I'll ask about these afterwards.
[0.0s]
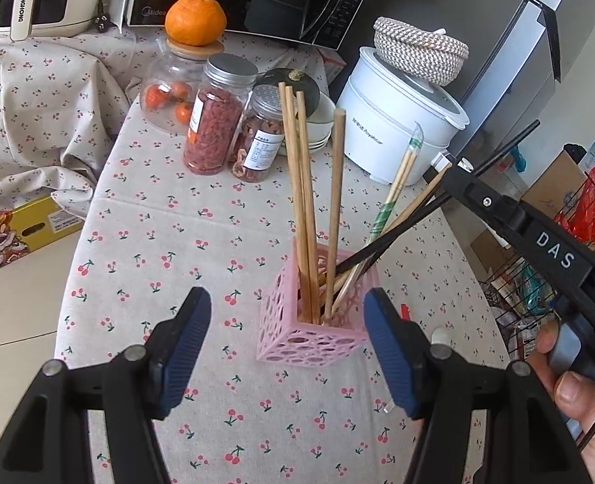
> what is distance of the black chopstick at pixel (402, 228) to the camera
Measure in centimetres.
Roughly 23.2cm.
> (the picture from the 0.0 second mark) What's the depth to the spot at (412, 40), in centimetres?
Roughly 36.0cm.
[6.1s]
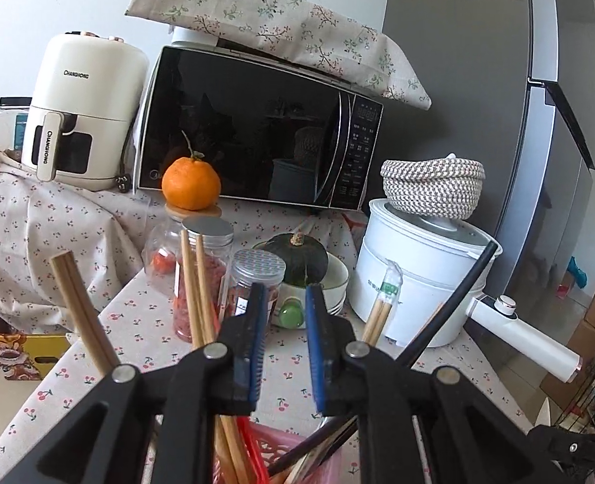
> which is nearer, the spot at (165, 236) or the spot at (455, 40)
The spot at (165, 236).
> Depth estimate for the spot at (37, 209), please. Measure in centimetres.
Roughly 36.9cm.
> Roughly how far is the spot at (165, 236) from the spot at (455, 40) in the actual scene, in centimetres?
Roughly 78.0cm.
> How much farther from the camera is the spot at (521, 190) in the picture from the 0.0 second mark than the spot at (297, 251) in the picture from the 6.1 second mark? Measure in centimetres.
166.4cm.
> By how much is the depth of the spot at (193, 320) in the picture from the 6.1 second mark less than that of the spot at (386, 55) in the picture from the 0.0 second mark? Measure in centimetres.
26.8cm.
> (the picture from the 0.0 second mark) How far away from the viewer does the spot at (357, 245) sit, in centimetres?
Roughly 40.3cm.
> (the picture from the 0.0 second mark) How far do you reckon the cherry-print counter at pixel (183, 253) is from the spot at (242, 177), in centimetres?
Roughly 14.2cm.
